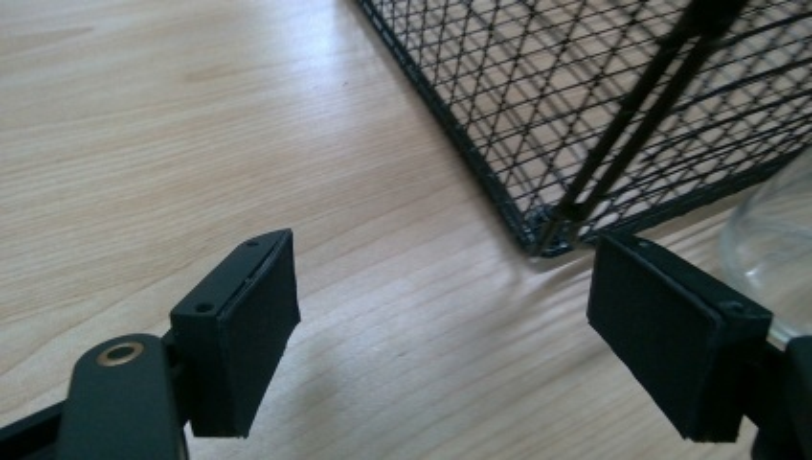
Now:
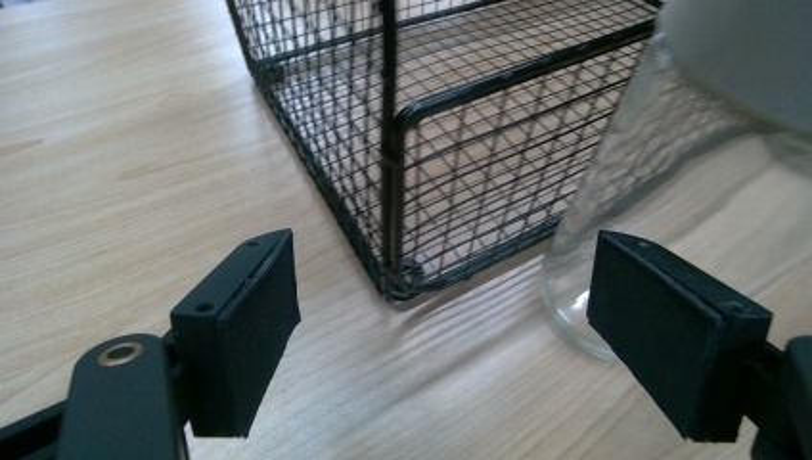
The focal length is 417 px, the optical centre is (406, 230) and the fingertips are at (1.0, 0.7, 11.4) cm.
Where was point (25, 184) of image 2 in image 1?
[74, 78]
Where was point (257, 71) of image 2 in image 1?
out of view
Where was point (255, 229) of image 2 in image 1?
[351, 154]
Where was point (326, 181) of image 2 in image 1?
[440, 103]
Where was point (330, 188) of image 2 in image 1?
[445, 112]
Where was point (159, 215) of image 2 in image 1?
[235, 127]
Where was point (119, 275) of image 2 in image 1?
[189, 194]
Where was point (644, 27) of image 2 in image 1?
out of view
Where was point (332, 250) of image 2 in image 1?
[450, 186]
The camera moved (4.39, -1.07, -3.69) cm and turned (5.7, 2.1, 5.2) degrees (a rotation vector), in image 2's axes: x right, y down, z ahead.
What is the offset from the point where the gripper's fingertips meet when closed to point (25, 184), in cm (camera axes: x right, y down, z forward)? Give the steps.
Match in image 1: (74, 78)
Lens distortion: small
With the camera's turn undone = (74, 78) rotated by (-5.7, -2.1, -5.2) degrees = (47, 151)
Parallax in y = 151 - 184 = -33 px
Pixels from centre = 151 - 230 = -79 px
Depth = (focal length · move down - pixels from centre · move ahead) / parallax = (417 · (-1.07) - (-79) · (-3.69)) / (-33) = (-446.19 - 291.51) / (-33) = -737.7 / (-33) = 22.4 cm
Right of the camera = (x - centre x) · depth / focal length = (25 - 406) · 22.4 / 417 = -20.5 cm
Down from the camera = (y - centre y) · depth / focal length = (184 - 230) · 22.4 / 417 = -2.5 cm
From the fingertips = (right, down, depth) - fingertips = (-20.5, -2.5, 22.4) - (1.0, 0.7, 11.4) = (-21.5, -3.2, 11.0) cm
Between the fingers? no
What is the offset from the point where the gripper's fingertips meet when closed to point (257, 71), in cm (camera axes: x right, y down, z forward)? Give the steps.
Match in image 1: out of view, so can't triangulate
Depth ≈ 26.8 cm
Right of the camera = (x - centre x) · depth / focal length = (257 - 406) · 26.8 / 417 = -9.6 cm
Down from the camera = (y - centre y) · depth / focal length = (71 - 230) · 26.8 / 417 = -10.2 cm
From the fingertips = (right, down, depth) - fingertips = (-9.6, -10.2, 26.8) - (1.0, 0.7, 11.4) = (-10.6, -10.9, 15.4) cm
Between the fingers? no
